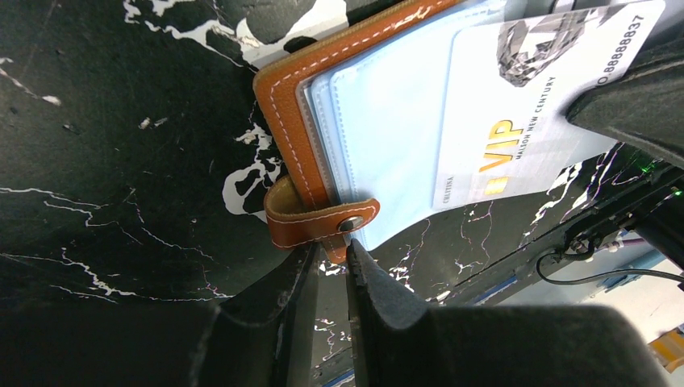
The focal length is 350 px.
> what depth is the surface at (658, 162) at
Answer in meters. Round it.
Looks like 0.27 meters.
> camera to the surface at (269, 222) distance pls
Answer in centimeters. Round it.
Somewhere near 11 centimeters.
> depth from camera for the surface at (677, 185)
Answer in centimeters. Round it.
Estimated at 31 centimeters.
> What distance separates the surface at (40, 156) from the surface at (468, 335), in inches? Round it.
Best guess: 4 inches.
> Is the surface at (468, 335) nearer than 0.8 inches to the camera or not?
no
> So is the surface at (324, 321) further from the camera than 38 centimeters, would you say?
no
